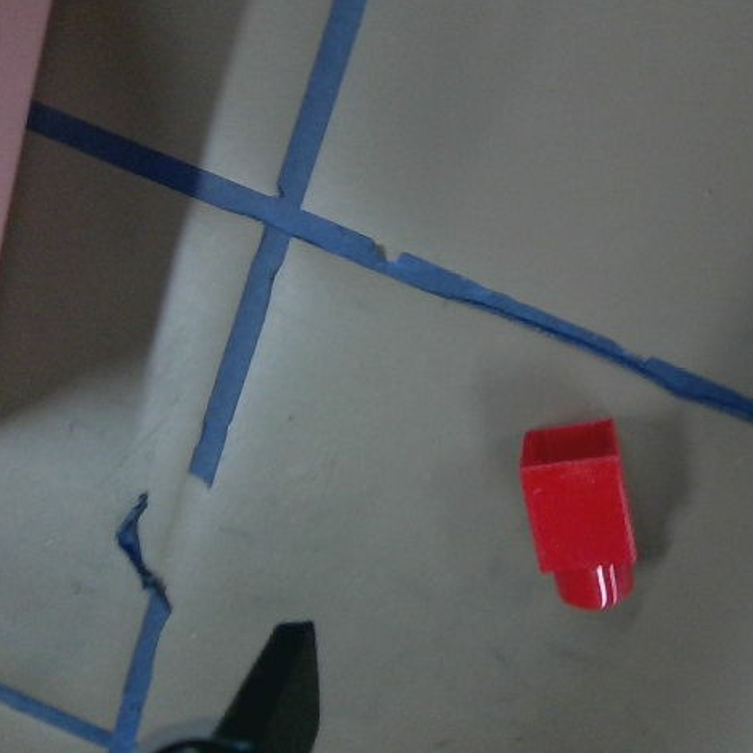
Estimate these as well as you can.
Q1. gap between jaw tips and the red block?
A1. Looks like 2.8 inches.

